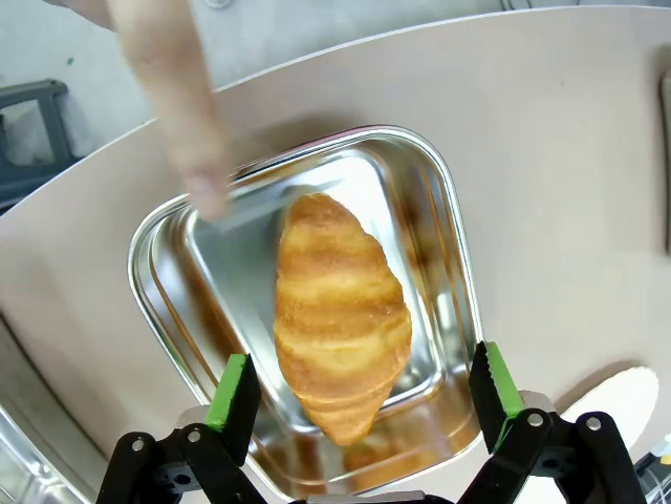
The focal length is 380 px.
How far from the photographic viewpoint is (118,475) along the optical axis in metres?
0.075

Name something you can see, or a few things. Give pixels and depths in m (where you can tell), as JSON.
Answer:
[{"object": "bread", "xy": [340, 314], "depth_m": 0.146}, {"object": "container", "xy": [168, 298]}]

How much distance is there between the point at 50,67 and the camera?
0.837 metres

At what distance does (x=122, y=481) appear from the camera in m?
0.073

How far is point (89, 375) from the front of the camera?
0.199 metres

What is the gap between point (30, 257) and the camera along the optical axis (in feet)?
0.549

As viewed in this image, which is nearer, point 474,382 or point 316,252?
point 474,382

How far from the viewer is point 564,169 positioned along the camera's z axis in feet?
0.654

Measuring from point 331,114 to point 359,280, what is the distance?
0.263 ft

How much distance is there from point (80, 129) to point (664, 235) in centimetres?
130.1

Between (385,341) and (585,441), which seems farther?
(385,341)

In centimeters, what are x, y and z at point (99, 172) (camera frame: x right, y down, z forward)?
(-11.8, -4.2, 16.1)

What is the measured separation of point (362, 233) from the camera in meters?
0.154

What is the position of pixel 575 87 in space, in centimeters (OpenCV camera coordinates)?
(14.5, -10.3, 18.1)

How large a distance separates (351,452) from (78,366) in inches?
7.13

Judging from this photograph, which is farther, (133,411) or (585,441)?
(133,411)

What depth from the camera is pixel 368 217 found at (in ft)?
0.621

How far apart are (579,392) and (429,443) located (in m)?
0.179
